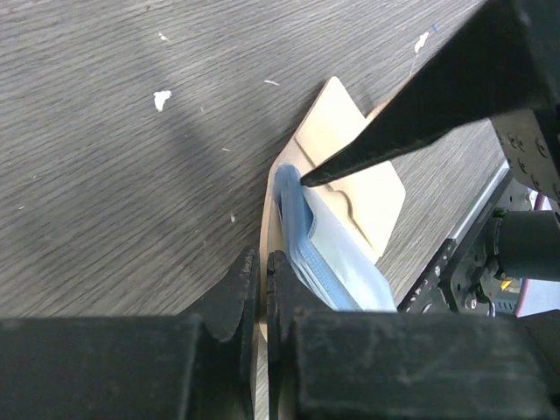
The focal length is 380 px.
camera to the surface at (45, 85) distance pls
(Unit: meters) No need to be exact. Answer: 0.13 metres
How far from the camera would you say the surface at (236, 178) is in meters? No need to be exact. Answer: 0.19 metres
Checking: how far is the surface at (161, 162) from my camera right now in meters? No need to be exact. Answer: 0.16 metres
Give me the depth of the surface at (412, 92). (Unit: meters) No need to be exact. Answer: 0.10 metres
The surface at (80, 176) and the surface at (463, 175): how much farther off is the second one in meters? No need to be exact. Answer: 0.21 metres
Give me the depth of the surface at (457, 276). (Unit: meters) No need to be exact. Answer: 0.31 metres
